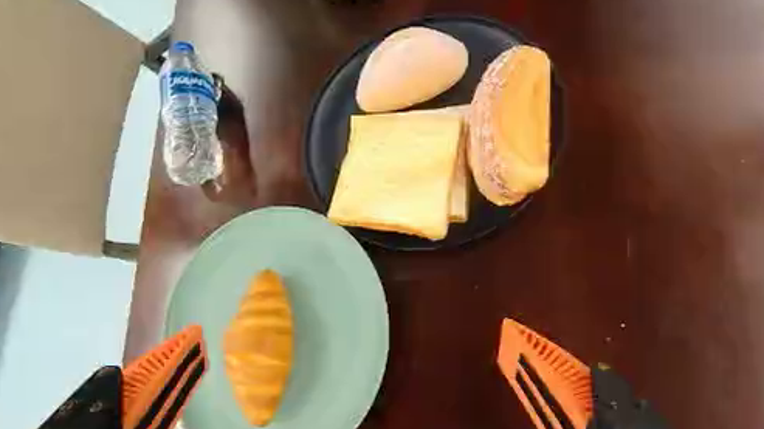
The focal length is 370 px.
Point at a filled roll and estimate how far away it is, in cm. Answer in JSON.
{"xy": [512, 126], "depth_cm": 29.4}
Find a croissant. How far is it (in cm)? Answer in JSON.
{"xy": [258, 347], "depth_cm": 34.1}
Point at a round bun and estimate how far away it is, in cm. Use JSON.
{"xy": [414, 68], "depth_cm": 34.5}
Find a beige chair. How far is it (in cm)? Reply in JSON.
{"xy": [20, 110], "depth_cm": 64.4}
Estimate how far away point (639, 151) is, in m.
0.312
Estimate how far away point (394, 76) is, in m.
0.350
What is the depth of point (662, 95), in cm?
31.6
